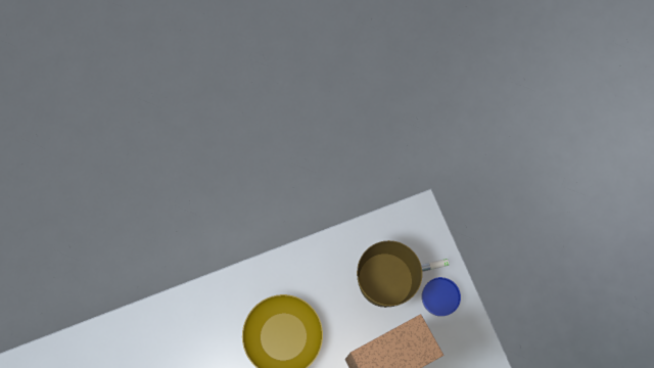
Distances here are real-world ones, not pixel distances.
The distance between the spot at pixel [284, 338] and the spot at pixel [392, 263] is 18 cm.
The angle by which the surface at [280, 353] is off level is 0 deg.
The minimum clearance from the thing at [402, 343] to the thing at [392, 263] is 3 cm.
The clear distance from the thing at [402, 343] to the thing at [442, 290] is 4 cm.
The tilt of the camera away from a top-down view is 16 deg.
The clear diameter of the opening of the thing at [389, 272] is 8 cm.
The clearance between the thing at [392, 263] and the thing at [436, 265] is 1 cm.
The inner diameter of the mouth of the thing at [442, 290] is 5 cm.
